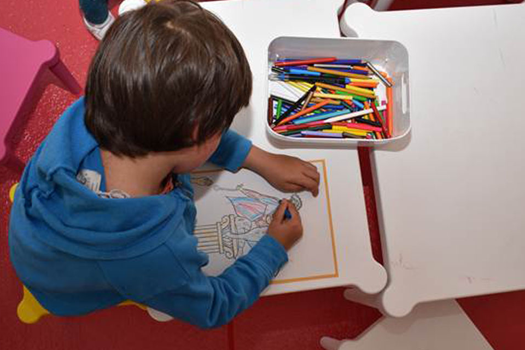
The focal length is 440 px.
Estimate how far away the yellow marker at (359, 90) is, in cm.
77.0
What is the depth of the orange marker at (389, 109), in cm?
76.9
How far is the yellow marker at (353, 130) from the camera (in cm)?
74.7
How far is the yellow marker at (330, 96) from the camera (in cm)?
76.5
